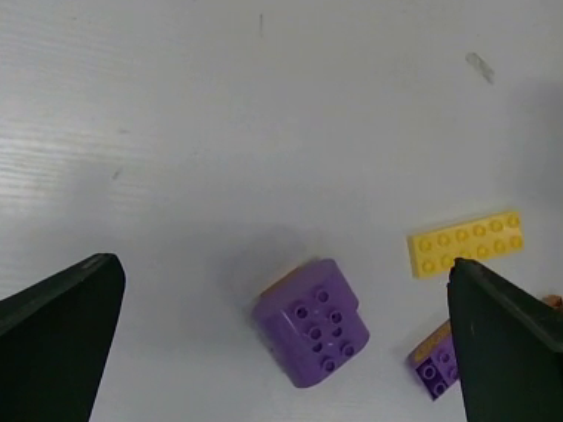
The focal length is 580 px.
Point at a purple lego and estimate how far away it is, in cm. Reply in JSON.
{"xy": [307, 319], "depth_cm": 34.2}
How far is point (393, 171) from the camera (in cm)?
41.5
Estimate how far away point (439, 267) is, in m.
0.43
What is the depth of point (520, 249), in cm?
45.6
